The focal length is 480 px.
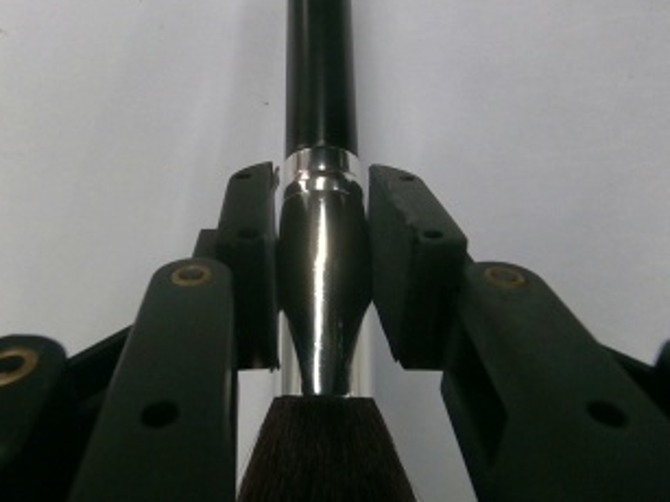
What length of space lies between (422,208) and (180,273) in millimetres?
47

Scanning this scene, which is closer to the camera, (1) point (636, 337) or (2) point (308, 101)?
(2) point (308, 101)

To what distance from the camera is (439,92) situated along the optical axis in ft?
0.512

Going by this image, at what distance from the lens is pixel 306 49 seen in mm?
116

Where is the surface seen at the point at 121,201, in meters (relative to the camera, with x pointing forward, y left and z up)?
(0.154, 0.072, 0.017)

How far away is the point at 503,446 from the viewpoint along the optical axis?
0.210 feet

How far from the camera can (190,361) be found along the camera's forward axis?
0.200ft

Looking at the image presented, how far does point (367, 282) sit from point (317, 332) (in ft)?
0.051

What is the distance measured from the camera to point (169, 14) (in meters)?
0.161

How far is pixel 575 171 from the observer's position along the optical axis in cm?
15.3

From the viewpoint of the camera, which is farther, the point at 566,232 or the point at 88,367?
the point at 566,232

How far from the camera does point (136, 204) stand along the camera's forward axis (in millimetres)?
154

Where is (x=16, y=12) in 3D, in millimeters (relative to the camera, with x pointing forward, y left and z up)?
(162, 116, 87)

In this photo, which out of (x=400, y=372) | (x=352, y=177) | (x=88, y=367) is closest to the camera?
(x=88, y=367)

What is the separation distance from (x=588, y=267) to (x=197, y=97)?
0.445 ft

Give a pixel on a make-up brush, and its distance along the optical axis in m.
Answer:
(319,88), 0.110 m

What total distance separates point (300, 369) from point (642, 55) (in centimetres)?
14.8

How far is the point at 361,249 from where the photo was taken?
100 mm
